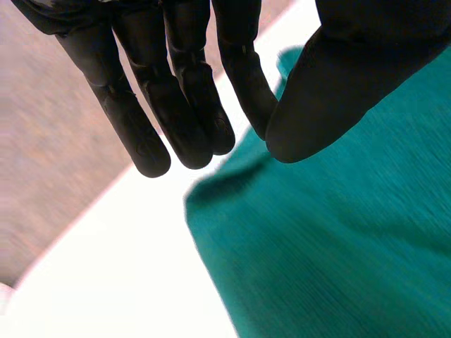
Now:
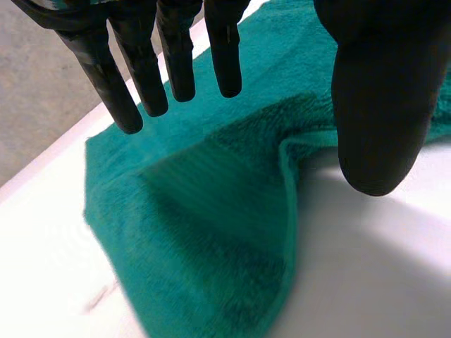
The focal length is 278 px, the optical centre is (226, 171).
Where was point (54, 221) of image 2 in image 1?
[102, 316]
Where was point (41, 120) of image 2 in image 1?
[74, 191]
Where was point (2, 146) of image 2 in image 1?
[40, 219]
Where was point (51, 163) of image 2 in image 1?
[87, 237]
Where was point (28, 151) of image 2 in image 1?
[63, 220]
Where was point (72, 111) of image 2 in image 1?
[103, 178]
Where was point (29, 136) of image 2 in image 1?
[64, 207]
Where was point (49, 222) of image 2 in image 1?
[97, 316]
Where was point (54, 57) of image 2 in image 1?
[85, 131]
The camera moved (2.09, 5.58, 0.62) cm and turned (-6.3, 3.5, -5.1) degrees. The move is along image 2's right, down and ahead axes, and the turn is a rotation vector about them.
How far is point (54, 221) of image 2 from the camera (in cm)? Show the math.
In image 1: (102, 316)
Lens distortion: small
Corrected for the turn = (102, 316) rotated by (6.3, -3.5, 5.1) degrees = (77, 271)
Parallax in y = 271 - 221 = 50 px
Pixels from centre = 271 - 171 = 100 px
Depth = (focal length × move down - pixels from centre × move ahead) / parallax = (278 × 5.58 - 100 × 0.62) / 50 = (1551.24 - 62) / 50 = 1489.24 / 50 = 29.8 cm
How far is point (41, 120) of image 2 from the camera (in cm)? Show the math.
In image 1: (74, 191)
Lens distortion: small
Corrected for the turn = (74, 191) rotated by (6.3, -3.5, 5.1) degrees = (51, 146)
Parallax in y = 146 - 120 = 26 px
Pixels from centre = 146 - 171 = -25 px
Depth = (focal length × move down - pixels from centre × move ahead) / parallax = (278 × 5.58 - (-25) × 0.62) / 26 = (1551.24 - (-15.5)) / 26 = 1566.74 / 26 = 60.3 cm
